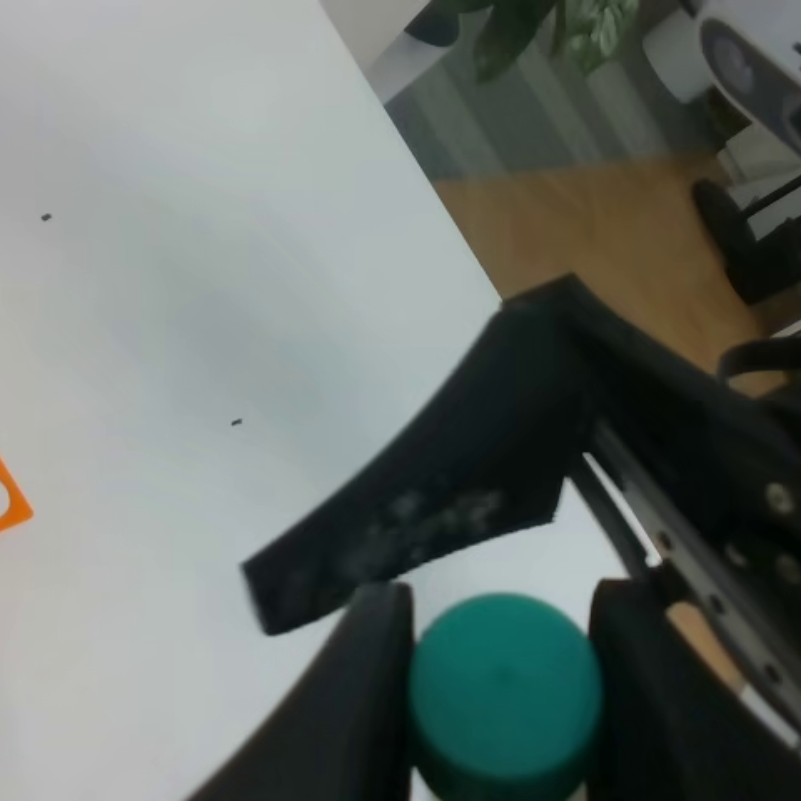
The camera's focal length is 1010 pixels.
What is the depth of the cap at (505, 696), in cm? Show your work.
Actual size: about 2.0 cm
Opposite edges: (409, 696), (603, 696)
Apparent size = 603 - 409 = 194 px
Depth = focal length * actual size / apparent size = 1010 * 2.0 / 194 = 10.4 cm
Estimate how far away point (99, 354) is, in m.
0.442
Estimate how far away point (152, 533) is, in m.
0.421
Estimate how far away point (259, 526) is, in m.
0.467
